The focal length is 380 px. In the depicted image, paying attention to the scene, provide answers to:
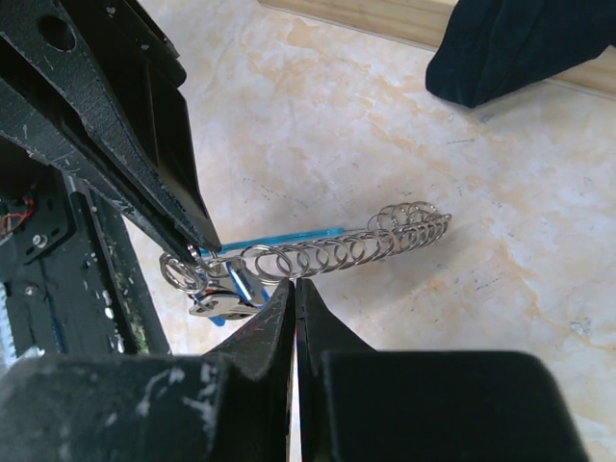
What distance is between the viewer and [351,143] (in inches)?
12.12

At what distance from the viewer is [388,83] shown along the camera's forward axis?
0.31 meters

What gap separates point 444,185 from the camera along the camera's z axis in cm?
27.5

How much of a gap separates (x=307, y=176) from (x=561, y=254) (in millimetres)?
189

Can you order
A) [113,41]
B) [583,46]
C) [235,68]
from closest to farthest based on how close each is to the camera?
1. [113,41]
2. [583,46]
3. [235,68]

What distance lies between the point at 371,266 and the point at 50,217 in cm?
33.4

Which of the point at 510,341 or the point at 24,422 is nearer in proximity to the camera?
the point at 24,422

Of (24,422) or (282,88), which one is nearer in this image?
(24,422)

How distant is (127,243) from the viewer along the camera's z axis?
37.6 cm

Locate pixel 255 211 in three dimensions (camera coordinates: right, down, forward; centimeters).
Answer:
(-4.4, -1.9, 32.1)

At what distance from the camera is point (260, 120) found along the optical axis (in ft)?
1.13

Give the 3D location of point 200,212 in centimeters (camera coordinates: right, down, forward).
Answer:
(-4.0, -0.8, 14.0)

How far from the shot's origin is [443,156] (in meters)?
0.28

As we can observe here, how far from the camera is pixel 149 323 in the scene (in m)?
0.35

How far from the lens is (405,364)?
0.03 m

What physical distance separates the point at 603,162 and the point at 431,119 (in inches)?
4.58

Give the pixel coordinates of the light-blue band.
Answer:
[280,239]

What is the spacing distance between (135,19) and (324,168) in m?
0.19
